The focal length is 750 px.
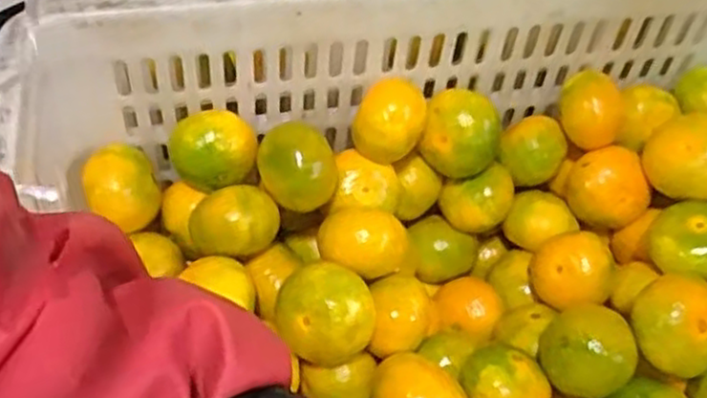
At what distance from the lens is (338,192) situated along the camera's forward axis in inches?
22.43

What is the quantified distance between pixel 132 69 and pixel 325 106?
0.520 ft

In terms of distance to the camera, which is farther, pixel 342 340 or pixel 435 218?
pixel 435 218

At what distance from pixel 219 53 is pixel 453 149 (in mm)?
197

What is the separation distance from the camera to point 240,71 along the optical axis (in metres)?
0.556

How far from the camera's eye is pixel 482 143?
0.594m

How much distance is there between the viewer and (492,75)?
2.043 feet

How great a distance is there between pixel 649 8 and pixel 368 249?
1.015 ft

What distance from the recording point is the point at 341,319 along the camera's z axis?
49.8 cm

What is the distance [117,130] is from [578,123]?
37.0cm

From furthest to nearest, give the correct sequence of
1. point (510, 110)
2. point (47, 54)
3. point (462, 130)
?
point (510, 110) > point (462, 130) > point (47, 54)

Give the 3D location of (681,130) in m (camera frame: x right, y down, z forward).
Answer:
(0.256, -0.053, 0.588)

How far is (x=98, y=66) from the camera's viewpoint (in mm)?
523

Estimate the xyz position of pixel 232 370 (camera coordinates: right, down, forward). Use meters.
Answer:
(-0.038, 0.054, 0.239)

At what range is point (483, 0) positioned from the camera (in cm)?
56.2

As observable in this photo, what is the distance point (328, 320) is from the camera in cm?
49.7

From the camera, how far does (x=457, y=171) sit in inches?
24.15

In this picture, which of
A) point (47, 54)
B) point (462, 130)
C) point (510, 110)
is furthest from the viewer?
point (510, 110)

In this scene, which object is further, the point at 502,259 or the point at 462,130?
the point at 502,259

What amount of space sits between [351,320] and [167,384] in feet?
0.929

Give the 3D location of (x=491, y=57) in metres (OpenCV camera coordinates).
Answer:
(0.112, -0.114, 0.611)

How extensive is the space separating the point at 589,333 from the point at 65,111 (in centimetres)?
40.6
